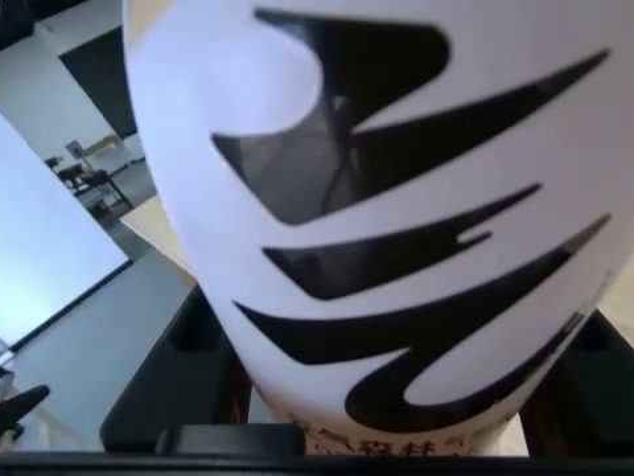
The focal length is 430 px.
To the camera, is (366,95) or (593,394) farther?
(593,394)

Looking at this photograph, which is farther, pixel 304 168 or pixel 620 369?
pixel 620 369

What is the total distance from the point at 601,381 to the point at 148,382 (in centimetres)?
7.6

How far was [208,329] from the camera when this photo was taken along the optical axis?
0.294 feet

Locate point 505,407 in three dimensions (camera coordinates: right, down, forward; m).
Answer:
(0.033, 0.030, 0.075)

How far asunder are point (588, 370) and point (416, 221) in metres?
0.048

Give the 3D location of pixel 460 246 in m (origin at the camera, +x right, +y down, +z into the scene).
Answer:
(0.017, 0.001, 0.051)

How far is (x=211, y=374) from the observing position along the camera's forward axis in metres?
0.077

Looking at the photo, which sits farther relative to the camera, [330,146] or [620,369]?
[620,369]

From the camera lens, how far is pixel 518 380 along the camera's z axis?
0.069 metres

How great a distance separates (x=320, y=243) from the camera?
0.175 ft

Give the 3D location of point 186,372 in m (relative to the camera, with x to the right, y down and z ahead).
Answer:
(-0.022, 0.023, 0.078)

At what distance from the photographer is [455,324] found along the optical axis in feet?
0.190

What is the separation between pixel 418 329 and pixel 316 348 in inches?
0.61

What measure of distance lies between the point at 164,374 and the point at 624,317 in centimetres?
29.8

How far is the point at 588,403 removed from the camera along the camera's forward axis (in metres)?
0.066

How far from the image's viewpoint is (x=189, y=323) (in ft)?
0.294

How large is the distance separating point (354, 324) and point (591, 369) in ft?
0.148

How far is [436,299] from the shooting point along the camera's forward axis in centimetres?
5.5

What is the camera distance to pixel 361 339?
0.061 meters
